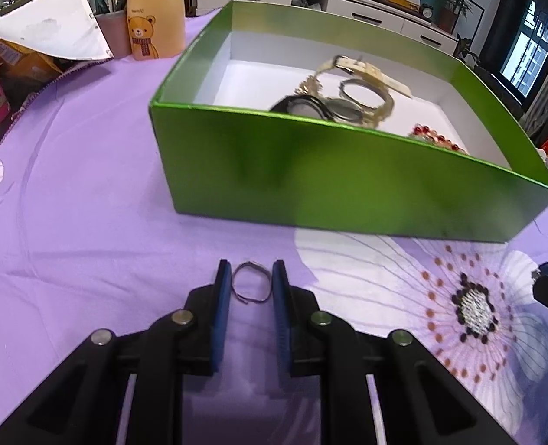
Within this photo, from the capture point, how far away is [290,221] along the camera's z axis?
14.6 cm

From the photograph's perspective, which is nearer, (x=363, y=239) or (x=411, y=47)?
(x=363, y=239)

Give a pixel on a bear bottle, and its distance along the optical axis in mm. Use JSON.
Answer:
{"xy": [154, 5], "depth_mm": 188}

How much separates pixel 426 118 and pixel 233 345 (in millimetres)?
288

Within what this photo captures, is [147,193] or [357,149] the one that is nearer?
[357,149]

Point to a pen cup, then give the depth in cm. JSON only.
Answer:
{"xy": [112, 27], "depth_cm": 20.3}

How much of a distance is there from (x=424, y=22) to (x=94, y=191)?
7.400 feet

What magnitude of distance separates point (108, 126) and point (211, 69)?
0.315 feet

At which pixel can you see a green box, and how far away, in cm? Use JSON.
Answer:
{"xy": [337, 180], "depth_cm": 11.5}

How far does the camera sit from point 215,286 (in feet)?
0.33

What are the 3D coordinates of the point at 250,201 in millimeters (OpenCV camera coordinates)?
(-12, -10, 131)

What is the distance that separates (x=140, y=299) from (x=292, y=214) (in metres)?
0.09

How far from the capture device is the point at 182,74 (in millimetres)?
109

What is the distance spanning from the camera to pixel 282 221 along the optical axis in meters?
0.15

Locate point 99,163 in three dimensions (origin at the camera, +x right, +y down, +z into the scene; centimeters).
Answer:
(-12.2, -4.0, 15.4)

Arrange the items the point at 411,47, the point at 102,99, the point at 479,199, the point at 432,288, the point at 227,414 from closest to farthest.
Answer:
the point at 227,414 → the point at 479,199 → the point at 432,288 → the point at 102,99 → the point at 411,47

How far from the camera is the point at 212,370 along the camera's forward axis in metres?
0.07

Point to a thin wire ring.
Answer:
[250, 283]

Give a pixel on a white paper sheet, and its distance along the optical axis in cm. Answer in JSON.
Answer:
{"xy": [51, 29], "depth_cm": 16.1}

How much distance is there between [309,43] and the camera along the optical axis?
22.9cm

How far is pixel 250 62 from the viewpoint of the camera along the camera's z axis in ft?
0.82

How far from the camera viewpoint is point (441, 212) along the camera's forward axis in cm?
13.5
